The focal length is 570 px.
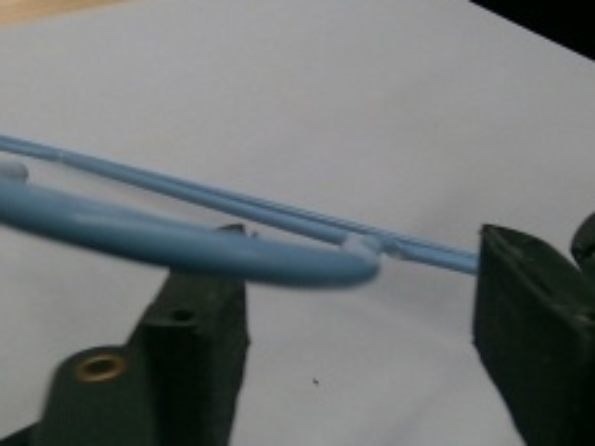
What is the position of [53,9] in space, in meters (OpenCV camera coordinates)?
(-0.176, -0.154, 0.413)

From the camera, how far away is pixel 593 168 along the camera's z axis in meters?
0.343

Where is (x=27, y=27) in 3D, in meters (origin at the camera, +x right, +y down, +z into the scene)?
(-0.167, -0.121, 0.353)

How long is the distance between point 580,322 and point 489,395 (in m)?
0.154

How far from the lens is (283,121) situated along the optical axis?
0.324 m

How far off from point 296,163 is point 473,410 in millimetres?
151

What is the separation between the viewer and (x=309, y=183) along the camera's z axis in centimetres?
28.5

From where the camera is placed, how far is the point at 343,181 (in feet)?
0.959

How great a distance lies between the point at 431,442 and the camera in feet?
0.632

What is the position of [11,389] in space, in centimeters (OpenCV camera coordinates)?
(-9.2, 5.4, 18.2)

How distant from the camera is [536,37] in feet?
1.584

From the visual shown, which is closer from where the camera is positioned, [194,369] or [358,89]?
[194,369]

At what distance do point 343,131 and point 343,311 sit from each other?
5.18 inches

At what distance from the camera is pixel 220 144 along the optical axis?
0.976 ft

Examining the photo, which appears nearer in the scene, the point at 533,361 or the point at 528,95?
the point at 533,361

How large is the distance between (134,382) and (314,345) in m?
0.152

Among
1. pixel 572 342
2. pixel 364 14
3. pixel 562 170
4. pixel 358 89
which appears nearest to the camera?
pixel 572 342

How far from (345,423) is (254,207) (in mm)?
111

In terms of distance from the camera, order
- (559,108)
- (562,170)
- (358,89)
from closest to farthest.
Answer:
(562,170), (358,89), (559,108)

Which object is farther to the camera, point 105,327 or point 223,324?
point 105,327

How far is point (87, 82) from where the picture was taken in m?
0.320

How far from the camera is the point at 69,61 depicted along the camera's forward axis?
333 millimetres

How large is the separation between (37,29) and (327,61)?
0.184 metres
